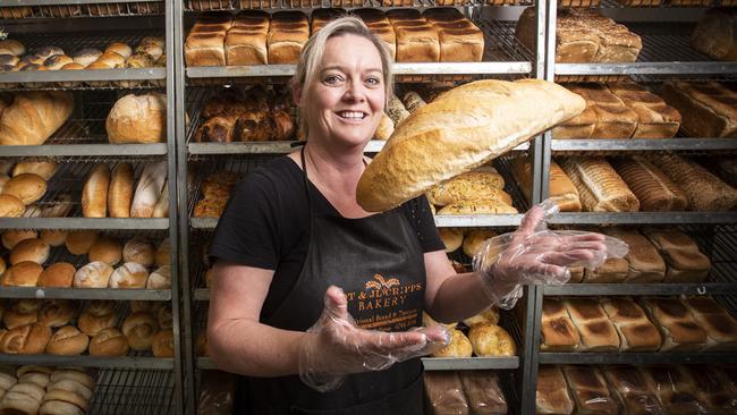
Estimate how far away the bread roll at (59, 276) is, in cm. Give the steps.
Opposite edges: (40, 274), (75, 274)
True size ≈ 16.5 cm
Apparent size = 75 - 40 = 35 px
Focal length ≈ 520 px
Depth = focal length * true size / apparent size = 520 * 16.5 / 35 = 245.1 cm
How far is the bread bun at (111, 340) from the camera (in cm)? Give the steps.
Opposite edges: (88, 346), (128, 346)
True size ≈ 19.3 cm
Apparent size = 128 - 88 = 40 px
Depth = focal length * true size / apparent size = 520 * 19.3 / 40 = 250.9 cm
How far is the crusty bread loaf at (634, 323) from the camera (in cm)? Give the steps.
Opposite edges: (601, 299), (659, 347)
True size ≈ 36.2 cm
Apparent size = sqrt((659 - 601)^2 + (347 - 299)^2) = 75 px
Depth = focal length * true size / apparent size = 520 * 36.2 / 75 = 251.0 cm
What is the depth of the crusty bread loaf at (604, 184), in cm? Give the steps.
Opposite edges: (562, 160), (639, 210)
True size ≈ 43.4 cm
Apparent size = sqrt((639 - 562)^2 + (210 - 160)^2) = 92 px
Depth = focal length * true size / apparent size = 520 * 43.4 / 92 = 245.3 cm
